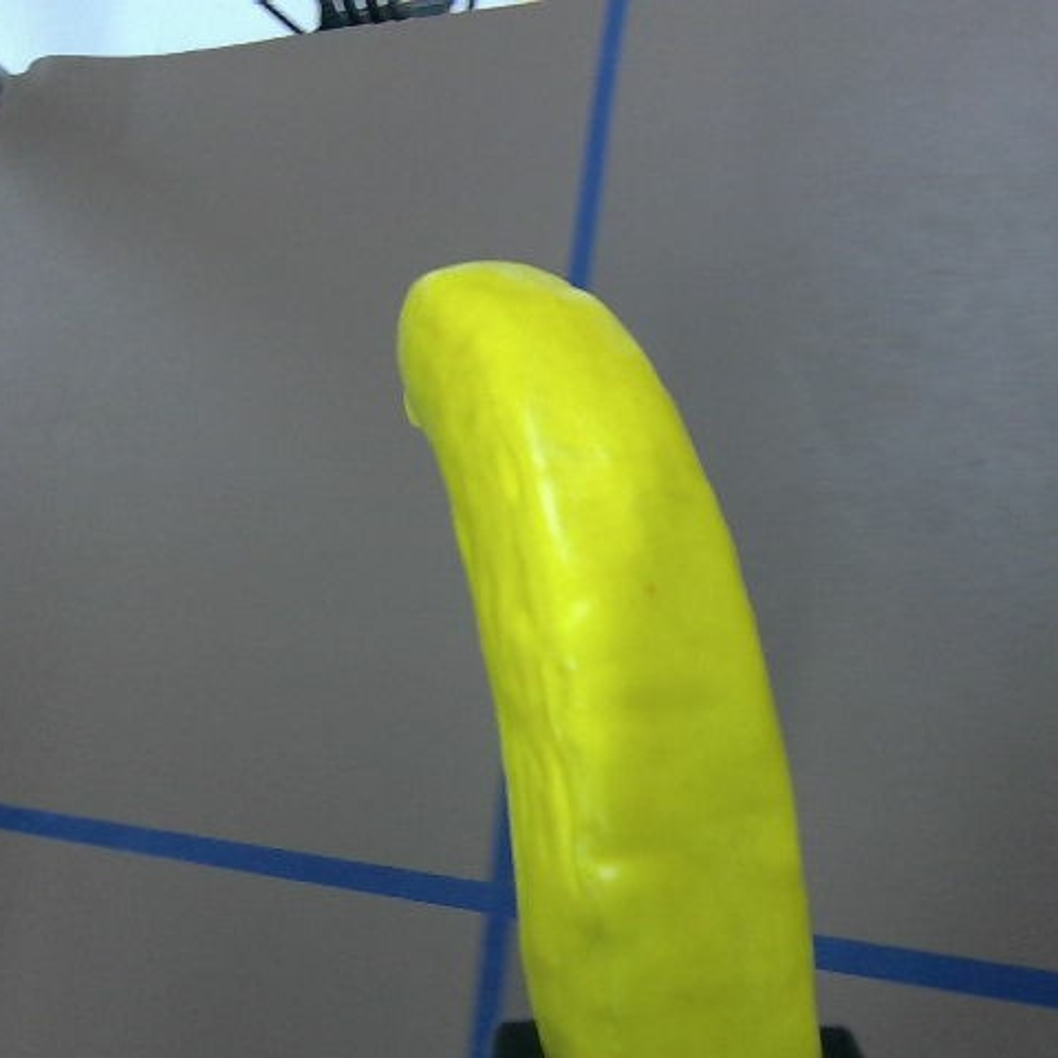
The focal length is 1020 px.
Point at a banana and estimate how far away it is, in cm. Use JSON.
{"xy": [662, 893], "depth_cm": 11.1}
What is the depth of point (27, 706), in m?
0.45
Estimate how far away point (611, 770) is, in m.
0.11
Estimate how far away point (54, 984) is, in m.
0.40
